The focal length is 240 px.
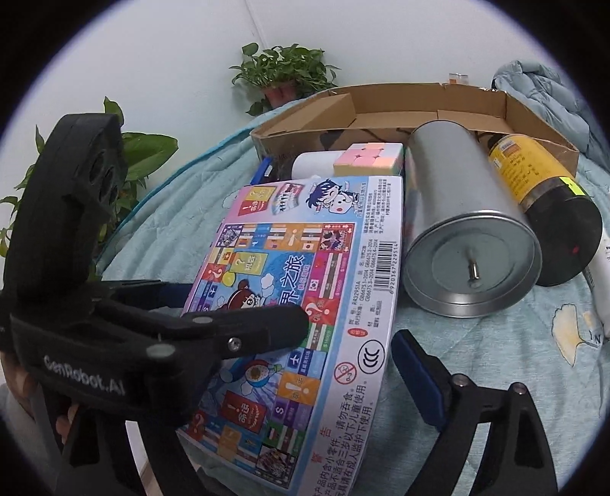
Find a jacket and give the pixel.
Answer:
(549, 95)

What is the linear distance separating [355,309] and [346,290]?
10mm

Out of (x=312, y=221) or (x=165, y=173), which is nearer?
(x=312, y=221)

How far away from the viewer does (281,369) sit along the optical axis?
0.309 feet

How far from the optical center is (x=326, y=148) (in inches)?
9.32

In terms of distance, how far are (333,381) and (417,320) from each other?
0.08m

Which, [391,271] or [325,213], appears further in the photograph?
[325,213]

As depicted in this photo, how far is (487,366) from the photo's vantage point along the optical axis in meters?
0.10

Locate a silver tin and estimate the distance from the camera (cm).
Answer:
(465, 214), 7.9 cm

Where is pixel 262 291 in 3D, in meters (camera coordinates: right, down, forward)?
(-0.023, 0.016, 0.116)

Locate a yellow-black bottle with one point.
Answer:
(541, 198)

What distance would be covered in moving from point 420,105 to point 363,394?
557 millimetres

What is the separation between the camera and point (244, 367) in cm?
9.9

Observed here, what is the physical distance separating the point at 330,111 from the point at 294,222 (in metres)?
0.33

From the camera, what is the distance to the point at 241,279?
0.12 m

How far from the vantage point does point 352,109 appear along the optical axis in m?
0.43

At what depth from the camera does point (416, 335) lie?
5.04 inches

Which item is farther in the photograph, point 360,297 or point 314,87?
point 314,87

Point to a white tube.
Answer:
[602,275]

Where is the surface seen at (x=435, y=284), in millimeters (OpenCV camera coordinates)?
(69, 12, 110)

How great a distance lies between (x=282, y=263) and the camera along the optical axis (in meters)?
0.12
